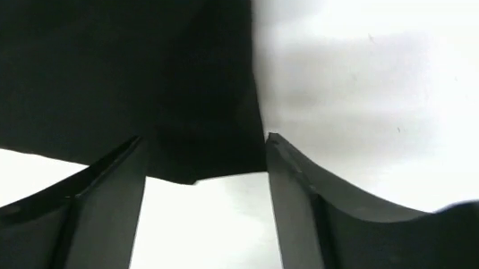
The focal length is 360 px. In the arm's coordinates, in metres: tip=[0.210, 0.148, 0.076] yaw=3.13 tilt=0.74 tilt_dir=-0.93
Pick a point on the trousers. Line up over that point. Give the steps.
Trousers: at (201, 157)
Where the gripper would land: (259, 103)
Error right in the image ~ -0.036 m
Error up in the image ~ -0.039 m
Image right, in the arm's axes = (cos(yaw), sin(yaw)) = (cos(3.13), sin(3.13)) = (-1.000, 0.012)
Image up, in the arm's axes = (-sin(yaw), cos(yaw)) = (-0.012, -1.000)
Move = error right * image right + error up * image up = -0.036 * (-1.000, 0.012) + (-0.039) * (-0.012, -1.000) = (0.036, 0.039) m
Goal = tip + move = (0.210, 0.148) + (0.036, 0.039) = (0.246, 0.187) m
Length of the move = sqrt(0.036**2 + 0.039**2) = 0.053 m
Already lined up (within 0.02 m)? 0.053 >= 0.02, so no
